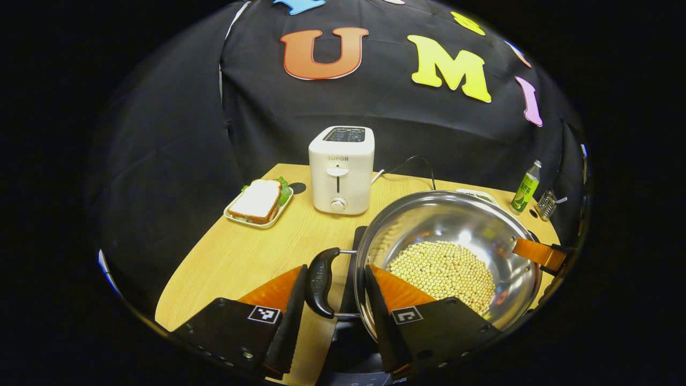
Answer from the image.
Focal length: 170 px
Give me the depth of the wooden table at (235, 251). Round it. Don't use digits.
Answer: twenty-five centimetres
Where along the depth axis is point (314, 130), counting from the camera? Round it. Don't use digits.
Answer: fifty-five centimetres
Point (447, 102) nearer to the lens than point (295, 240)? True or false?
Answer: false
Give me the difference in range between point (394, 137) and point (416, 238), the first being farther. Round it. Don't use digits.
Answer: thirty-three centimetres
What's farther from the viewpoint: point (444, 212) or point (247, 93)?
Answer: point (247, 93)
